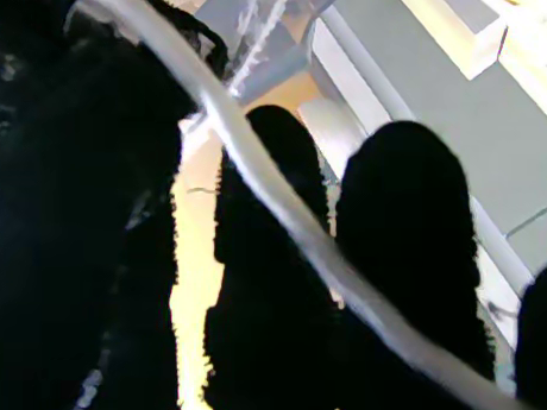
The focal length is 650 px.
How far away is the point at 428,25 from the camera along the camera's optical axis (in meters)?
0.598

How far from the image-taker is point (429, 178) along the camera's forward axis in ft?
0.329

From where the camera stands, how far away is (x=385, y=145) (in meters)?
0.104

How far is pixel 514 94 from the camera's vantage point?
1.785 feet

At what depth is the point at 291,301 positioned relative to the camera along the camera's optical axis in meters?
0.109

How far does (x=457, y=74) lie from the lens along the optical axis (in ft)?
1.905

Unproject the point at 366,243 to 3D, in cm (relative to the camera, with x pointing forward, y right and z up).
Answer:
(9.7, 1.4, -0.6)

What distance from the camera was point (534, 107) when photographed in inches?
20.89

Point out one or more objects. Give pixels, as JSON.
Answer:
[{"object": "white lace", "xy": [262, 182]}]

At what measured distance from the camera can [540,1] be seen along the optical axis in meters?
0.158
